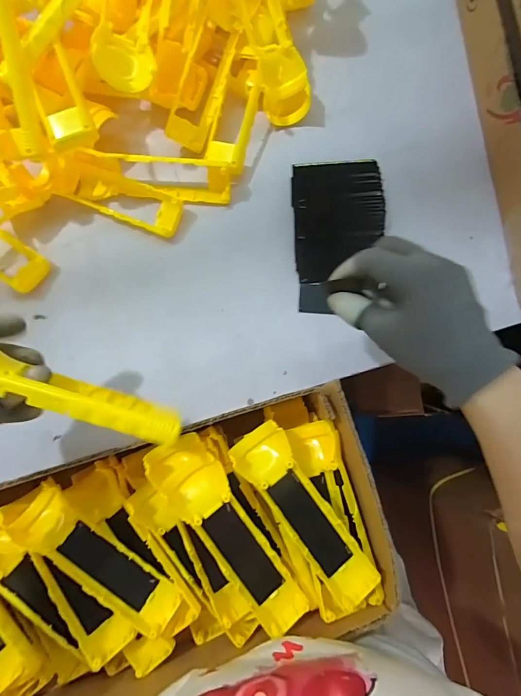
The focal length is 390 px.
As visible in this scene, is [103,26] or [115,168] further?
[115,168]

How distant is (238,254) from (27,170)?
24.3 cm

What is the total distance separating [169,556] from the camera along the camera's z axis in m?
0.35

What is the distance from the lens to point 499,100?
1.287 feet

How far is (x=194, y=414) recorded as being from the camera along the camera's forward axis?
38.6 cm

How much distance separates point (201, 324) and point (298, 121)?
0.25 meters

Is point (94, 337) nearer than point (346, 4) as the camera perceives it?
Yes

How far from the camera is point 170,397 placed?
388 millimetres

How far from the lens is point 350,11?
0.46 meters

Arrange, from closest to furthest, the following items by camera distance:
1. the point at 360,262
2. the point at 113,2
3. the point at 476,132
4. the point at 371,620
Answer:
the point at 360,262
the point at 371,620
the point at 113,2
the point at 476,132

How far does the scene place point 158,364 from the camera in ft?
1.30

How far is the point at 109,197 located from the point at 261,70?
0.20m

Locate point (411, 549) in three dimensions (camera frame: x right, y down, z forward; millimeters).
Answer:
(299, 399, 769)

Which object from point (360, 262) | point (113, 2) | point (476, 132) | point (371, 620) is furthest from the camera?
point (476, 132)

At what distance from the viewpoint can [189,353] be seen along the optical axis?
39.9 cm

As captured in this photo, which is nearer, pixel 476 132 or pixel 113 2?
pixel 113 2

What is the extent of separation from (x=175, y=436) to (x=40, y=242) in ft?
0.92

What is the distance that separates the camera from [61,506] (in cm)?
36.4

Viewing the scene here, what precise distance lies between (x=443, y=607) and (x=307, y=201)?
71.5 cm

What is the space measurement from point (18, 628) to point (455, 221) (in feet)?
1.93

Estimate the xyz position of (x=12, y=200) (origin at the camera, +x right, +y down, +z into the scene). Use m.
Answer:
(-0.252, -0.150, 0.393)

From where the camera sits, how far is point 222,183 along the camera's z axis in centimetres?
41.1

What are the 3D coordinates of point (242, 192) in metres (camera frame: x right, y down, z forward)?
(-0.020, -0.170, 0.423)
